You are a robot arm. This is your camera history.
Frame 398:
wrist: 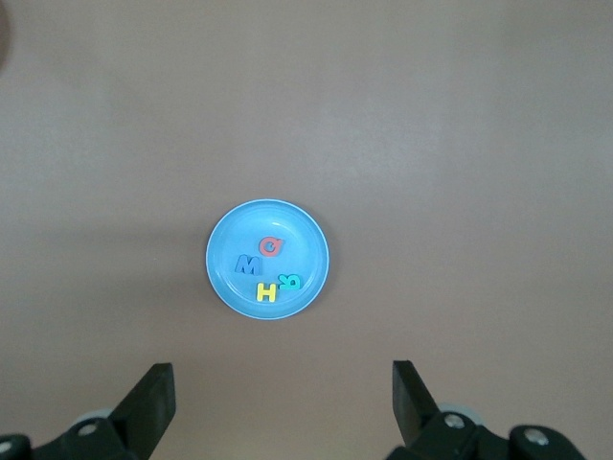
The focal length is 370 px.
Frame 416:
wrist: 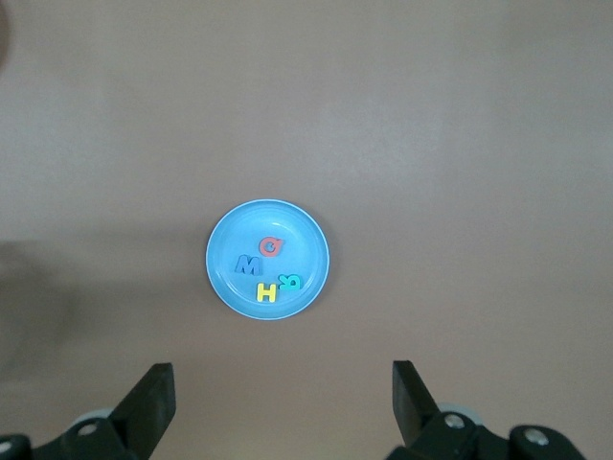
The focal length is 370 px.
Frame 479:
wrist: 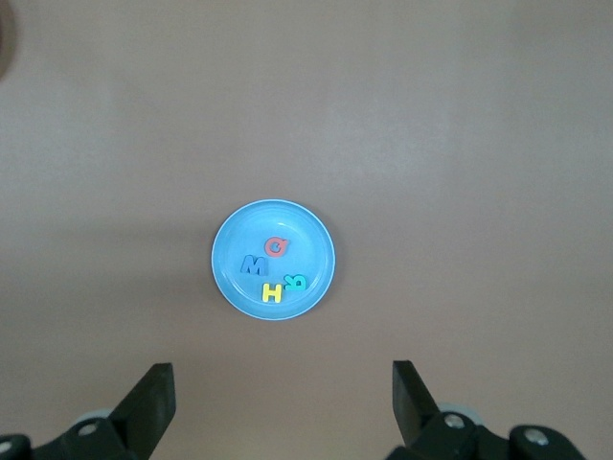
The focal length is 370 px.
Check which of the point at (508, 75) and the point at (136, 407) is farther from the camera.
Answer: the point at (508, 75)
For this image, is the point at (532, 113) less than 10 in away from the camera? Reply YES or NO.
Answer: NO
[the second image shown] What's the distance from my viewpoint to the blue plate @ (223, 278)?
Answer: 23.9 in
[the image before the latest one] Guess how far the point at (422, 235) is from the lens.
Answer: 24.2 in
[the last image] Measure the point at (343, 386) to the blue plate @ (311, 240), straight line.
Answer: 10.5 in
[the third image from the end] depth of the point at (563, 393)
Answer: 25.9 in
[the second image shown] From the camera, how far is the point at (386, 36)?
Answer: 22.6 in
